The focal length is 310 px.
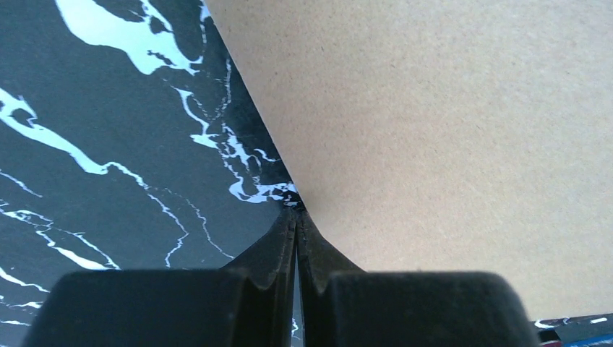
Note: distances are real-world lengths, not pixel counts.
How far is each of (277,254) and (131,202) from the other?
84 millimetres

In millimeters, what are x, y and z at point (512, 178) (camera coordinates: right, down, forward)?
(93, 1, 135)

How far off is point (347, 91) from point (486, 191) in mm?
84

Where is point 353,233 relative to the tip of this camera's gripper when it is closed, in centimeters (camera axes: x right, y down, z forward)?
(2.8, 1.1, 0.6)

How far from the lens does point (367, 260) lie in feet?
0.566

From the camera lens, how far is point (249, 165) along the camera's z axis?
0.418 feet

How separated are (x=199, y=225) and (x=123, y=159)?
47 mm

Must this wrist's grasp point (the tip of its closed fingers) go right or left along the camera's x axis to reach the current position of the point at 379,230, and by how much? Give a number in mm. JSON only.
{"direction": "right", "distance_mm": 42}

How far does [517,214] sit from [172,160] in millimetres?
161

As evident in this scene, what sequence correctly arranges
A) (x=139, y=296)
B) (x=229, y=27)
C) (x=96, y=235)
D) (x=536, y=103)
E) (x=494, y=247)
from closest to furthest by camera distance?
(x=139, y=296)
(x=229, y=27)
(x=536, y=103)
(x=96, y=235)
(x=494, y=247)

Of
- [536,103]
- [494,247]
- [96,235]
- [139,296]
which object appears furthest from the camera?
[494,247]

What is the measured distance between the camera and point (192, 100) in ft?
0.351

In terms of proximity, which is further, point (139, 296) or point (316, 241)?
point (316, 241)

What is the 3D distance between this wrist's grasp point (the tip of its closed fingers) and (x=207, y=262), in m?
0.060

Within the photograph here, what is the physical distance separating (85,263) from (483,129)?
0.652ft

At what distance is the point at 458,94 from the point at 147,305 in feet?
0.365

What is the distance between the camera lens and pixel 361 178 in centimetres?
13.1

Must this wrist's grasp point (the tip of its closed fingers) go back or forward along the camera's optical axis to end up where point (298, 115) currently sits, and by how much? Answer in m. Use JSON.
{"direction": "back", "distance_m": 0.039}

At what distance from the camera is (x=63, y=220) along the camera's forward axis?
0.461 feet

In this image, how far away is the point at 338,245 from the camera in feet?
0.531

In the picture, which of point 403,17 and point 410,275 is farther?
point 403,17

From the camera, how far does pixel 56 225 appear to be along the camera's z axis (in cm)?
14.2

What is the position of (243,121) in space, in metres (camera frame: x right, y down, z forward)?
(-0.021, -0.020, 0.114)

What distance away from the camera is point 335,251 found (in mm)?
92

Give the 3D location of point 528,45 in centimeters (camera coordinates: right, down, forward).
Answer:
(7.2, -4.1, 9.8)

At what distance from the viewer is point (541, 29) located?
3.72 inches

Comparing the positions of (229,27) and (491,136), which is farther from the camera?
(491,136)
